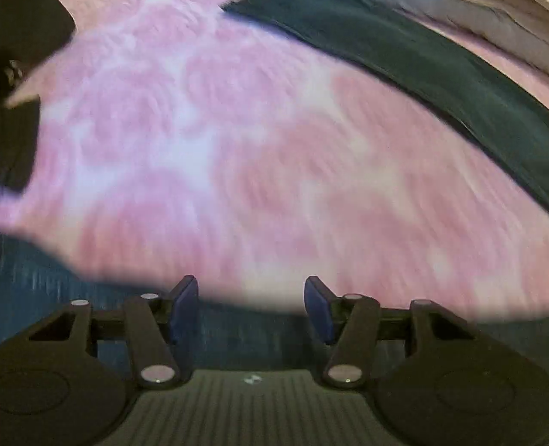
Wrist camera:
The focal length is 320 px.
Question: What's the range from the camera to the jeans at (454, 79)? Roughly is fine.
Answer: 33 centimetres

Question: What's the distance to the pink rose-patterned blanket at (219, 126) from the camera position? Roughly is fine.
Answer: 26 centimetres

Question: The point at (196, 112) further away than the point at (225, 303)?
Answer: yes

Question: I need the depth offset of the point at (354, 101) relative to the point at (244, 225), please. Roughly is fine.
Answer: 7 centimetres

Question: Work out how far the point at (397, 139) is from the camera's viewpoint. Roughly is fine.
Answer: 28 centimetres

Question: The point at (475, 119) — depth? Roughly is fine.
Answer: 30 centimetres

